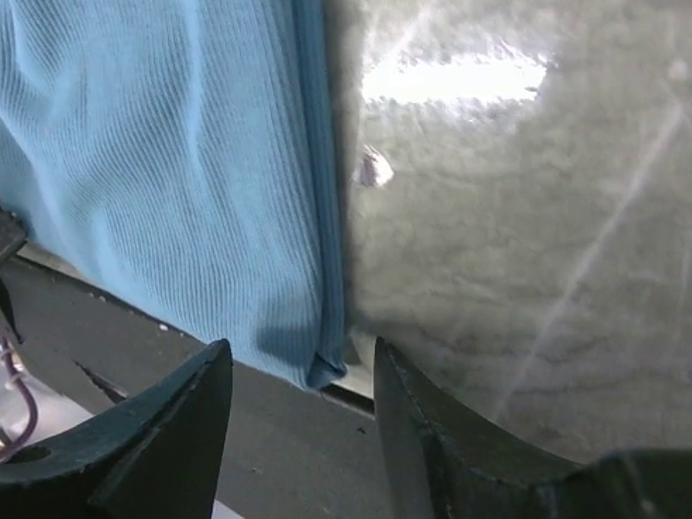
farthest of the bench at (564, 275) and the spot at pixel (183, 196) = The spot at pixel (183, 196)
farthest of the spot at pixel (257, 320) and the spot at pixel (465, 426) = The spot at pixel (257, 320)
farthest of the spot at pixel (171, 160) and the spot at pixel (664, 71) = The spot at pixel (171, 160)
point-to-point distance the spot at pixel (257, 320)–the bench at (564, 275) = 8.3 cm
the spot at pixel (433, 13) camera distance = 9.6 cm
